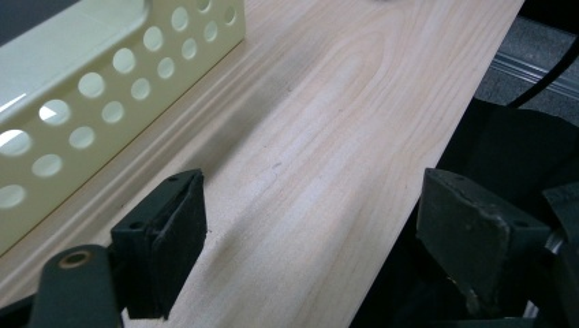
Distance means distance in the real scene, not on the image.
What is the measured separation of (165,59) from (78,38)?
87 mm

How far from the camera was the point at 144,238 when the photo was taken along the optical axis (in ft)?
0.198

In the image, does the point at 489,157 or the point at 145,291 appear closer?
the point at 145,291

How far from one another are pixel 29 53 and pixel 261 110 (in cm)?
13.8

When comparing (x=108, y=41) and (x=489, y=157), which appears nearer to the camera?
(x=108, y=41)

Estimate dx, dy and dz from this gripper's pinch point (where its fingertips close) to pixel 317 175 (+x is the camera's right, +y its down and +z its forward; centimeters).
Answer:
(0.3, -0.2, 1.9)

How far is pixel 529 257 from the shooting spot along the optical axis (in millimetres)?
64

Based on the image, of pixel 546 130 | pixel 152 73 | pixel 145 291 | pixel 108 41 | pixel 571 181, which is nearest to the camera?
pixel 145 291

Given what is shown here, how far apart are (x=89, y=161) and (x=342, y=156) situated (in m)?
0.109

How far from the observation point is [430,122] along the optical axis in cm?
14.7

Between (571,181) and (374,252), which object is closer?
(374,252)

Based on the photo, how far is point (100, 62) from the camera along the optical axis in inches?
4.14

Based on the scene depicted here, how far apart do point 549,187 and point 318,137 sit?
0.686 feet

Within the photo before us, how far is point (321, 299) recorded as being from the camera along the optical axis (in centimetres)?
10.8

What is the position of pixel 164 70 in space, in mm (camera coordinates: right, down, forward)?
(-56, -42, 132)

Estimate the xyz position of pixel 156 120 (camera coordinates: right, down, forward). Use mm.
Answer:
(-66, -21, 145)

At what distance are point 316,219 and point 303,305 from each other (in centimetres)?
3.3

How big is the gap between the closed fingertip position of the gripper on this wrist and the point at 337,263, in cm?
3.2

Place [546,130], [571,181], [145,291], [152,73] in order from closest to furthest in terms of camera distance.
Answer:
[145,291]
[152,73]
[571,181]
[546,130]

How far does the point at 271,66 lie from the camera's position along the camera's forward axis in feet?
0.539

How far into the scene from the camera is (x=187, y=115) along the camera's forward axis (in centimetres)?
14.7

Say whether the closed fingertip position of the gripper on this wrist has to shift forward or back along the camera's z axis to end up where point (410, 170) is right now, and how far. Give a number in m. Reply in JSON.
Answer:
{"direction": "forward", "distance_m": 0.021}

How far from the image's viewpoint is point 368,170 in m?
0.134

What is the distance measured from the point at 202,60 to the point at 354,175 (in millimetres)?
95

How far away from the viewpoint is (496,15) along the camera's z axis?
18.7cm

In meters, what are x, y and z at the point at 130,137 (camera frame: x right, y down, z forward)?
(-0.073, -0.012, 0.136)

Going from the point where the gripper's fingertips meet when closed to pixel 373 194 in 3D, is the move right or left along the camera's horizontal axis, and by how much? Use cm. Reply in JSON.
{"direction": "right", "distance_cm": 2.7}
